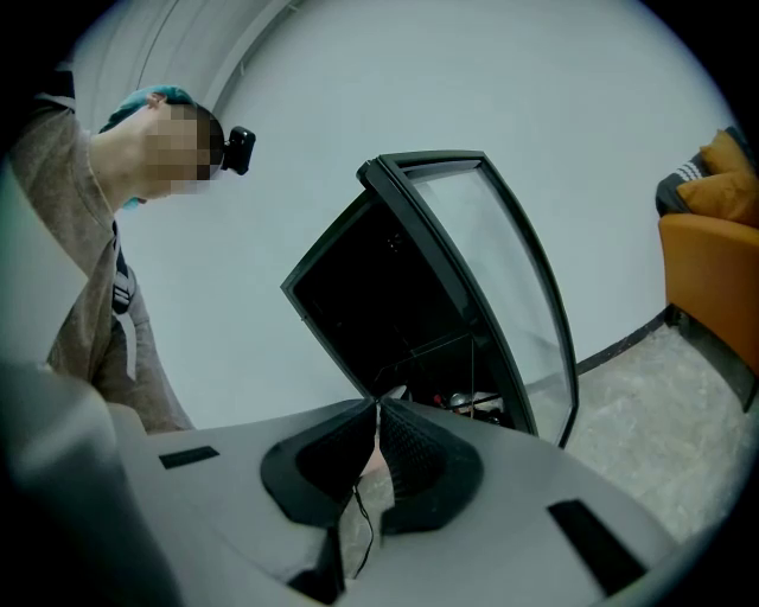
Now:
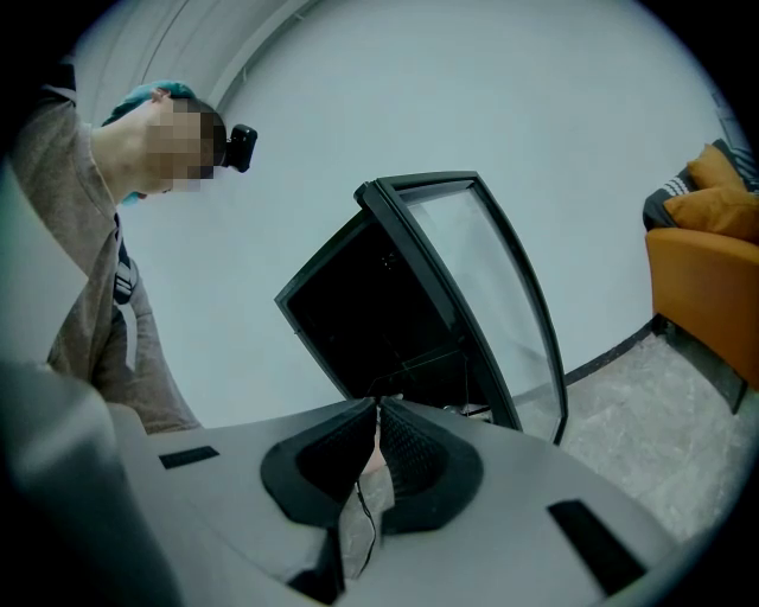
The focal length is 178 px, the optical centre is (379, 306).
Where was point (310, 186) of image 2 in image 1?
[314, 174]
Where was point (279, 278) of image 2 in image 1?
[286, 268]
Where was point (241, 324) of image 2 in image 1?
[250, 315]
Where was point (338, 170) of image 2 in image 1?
[342, 156]
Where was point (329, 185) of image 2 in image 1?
[333, 172]
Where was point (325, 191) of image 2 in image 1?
[329, 178]
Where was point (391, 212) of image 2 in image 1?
[396, 190]
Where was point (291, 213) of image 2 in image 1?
[296, 203]
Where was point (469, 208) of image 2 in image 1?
[477, 188]
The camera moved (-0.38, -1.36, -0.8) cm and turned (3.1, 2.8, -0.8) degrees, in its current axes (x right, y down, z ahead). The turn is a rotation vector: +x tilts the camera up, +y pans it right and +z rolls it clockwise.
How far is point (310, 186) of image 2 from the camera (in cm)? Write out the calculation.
In image 1: (314, 174)
Lens distortion: too large to triangulate
Depth by eye ≈ 70.1 cm
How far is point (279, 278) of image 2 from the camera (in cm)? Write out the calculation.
In image 1: (286, 268)
Lens distortion: too large to triangulate
Depth by eye ≈ 87.9 cm
